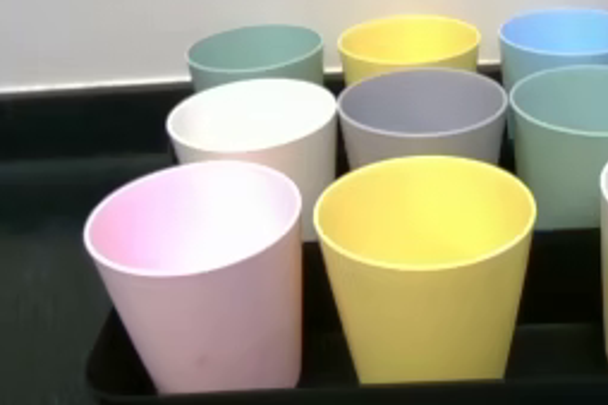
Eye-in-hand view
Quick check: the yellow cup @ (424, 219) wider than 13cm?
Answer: no
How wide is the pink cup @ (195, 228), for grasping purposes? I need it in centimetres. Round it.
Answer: approximately 7cm
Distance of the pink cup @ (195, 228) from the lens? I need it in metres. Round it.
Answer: approximately 0.31m
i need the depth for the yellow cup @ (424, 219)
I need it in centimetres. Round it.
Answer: approximately 30cm
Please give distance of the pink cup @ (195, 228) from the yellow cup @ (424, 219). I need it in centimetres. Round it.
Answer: approximately 9cm
